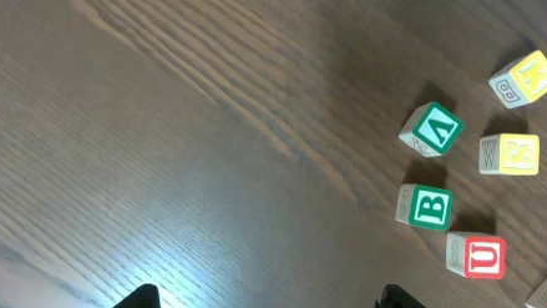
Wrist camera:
Compute the norm of the vector from the spot at (383, 212) to the spot at (504, 208). Answer in centimetres. Answer in a sentence.
From the spot at (383, 212) to the spot at (504, 208) it is 10.0 centimeters.
What's the distance to the spot at (517, 90) from the camera position, in centimetres? Answer in a sentence.
The spot at (517, 90) is at a depth of 31.3 centimeters.
Guess how far the spot at (504, 208) is from the lens. Answer in centimetres. Answer in a sentence.
The distance from the camera to the spot at (504, 208) is 33.3 centimeters.
